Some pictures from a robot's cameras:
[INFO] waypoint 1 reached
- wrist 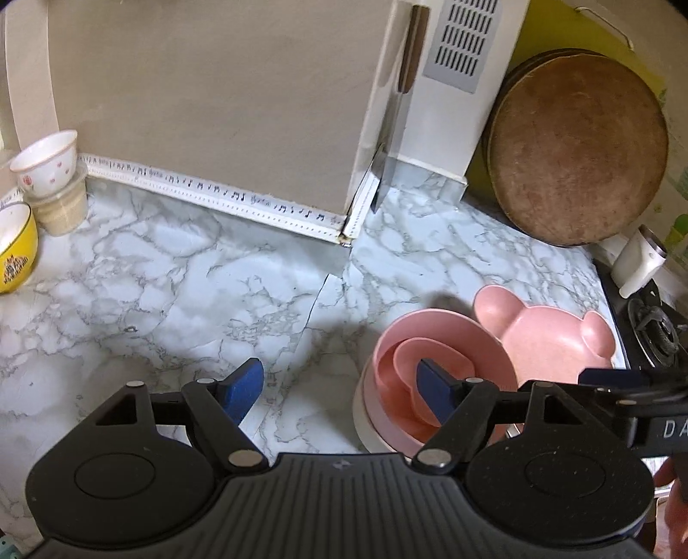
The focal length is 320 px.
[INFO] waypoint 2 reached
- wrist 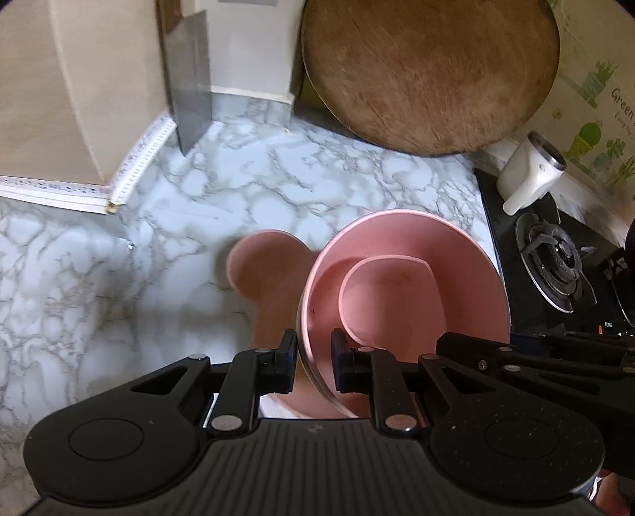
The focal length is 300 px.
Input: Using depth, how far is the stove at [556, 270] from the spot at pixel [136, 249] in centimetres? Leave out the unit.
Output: 61.3
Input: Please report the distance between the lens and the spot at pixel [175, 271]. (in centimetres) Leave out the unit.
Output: 29.4
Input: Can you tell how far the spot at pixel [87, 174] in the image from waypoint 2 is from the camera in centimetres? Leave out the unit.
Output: 22.4
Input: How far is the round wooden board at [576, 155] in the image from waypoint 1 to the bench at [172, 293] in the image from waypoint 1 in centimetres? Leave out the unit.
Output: 61.1
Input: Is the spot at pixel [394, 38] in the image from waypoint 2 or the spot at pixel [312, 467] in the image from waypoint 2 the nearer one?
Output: spot at pixel [312, 467] in the image from waypoint 2
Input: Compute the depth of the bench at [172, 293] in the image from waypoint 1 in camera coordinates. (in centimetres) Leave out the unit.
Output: 31.3
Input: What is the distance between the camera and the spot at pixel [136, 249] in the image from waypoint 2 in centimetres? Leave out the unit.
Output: 29.6
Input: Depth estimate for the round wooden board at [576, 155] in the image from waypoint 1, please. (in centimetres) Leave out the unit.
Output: 38.7
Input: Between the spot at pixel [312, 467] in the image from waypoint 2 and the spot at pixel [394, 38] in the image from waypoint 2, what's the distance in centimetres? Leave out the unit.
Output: 41.4
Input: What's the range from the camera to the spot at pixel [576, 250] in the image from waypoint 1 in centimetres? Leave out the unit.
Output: 55.4
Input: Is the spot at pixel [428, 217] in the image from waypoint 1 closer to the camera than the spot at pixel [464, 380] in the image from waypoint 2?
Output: No
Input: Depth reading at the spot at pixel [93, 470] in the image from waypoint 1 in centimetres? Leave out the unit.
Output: 4.4
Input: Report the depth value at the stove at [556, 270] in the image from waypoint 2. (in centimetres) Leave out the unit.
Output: 37.4
